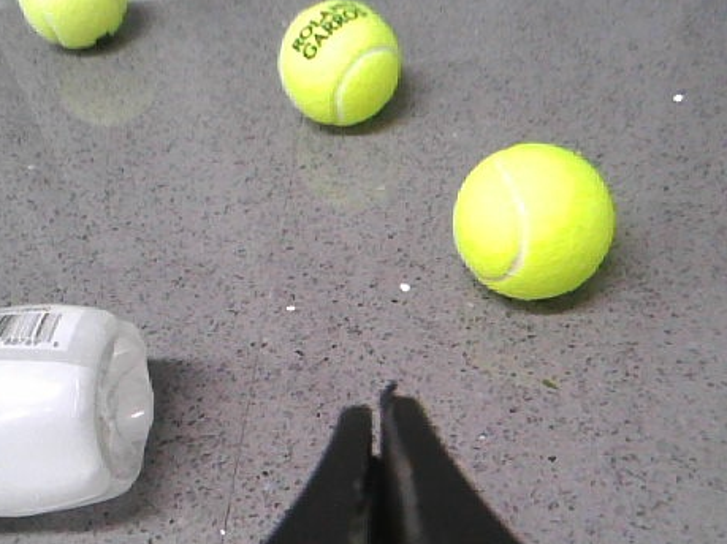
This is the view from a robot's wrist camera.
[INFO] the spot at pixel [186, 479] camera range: 30.2 cm
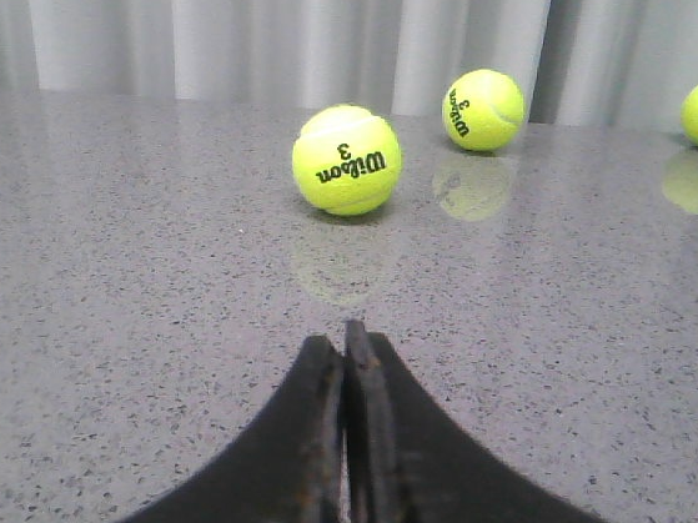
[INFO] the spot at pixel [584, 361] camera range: 26.4 cm
